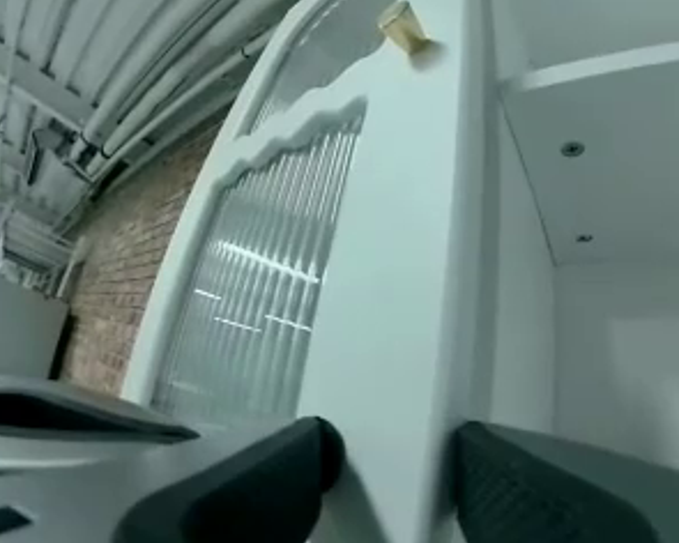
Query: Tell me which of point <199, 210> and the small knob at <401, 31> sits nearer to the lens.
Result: The small knob at <401, 31>
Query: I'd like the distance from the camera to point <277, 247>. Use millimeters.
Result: 185 mm
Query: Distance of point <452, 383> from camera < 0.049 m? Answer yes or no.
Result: No
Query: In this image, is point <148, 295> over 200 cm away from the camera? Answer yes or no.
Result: No
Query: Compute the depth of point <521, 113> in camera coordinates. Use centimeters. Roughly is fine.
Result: 17 cm
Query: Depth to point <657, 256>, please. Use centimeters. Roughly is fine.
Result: 25 cm
